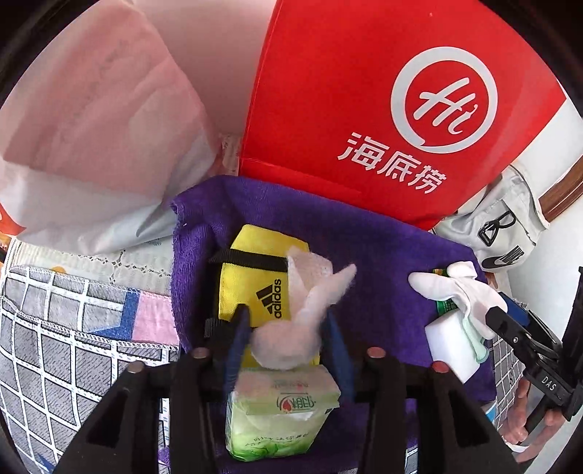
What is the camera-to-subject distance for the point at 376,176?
156 mm

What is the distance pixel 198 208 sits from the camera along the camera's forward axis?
12.9 cm

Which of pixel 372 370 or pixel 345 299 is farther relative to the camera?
pixel 345 299

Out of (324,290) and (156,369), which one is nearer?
(156,369)

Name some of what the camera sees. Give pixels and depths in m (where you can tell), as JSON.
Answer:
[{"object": "see-through plastic bag", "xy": [91, 120]}, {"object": "purple towel", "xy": [383, 248], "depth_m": 0.210}, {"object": "bed cover", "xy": [55, 328]}, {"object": "yellow pouch", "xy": [251, 281], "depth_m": 0.139}, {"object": "green tissue pack", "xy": [281, 412], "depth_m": 0.080}, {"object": "fluffy white wad", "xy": [292, 346], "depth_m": 0.101}]

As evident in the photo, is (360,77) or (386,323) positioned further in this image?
(386,323)

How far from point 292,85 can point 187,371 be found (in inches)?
5.62

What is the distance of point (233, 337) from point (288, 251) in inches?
3.16

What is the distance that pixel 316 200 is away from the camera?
176mm

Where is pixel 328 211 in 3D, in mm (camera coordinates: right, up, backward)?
(33, 34, -180)

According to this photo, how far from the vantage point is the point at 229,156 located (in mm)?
207

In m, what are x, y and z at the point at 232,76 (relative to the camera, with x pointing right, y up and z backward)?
(-0.051, 0.161, -0.153)

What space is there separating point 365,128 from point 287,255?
99 millimetres

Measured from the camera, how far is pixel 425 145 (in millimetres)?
122

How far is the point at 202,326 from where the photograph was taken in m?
0.116

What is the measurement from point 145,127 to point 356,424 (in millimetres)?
245

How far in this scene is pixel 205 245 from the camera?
0.135 meters

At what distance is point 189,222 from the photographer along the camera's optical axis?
0.416 feet
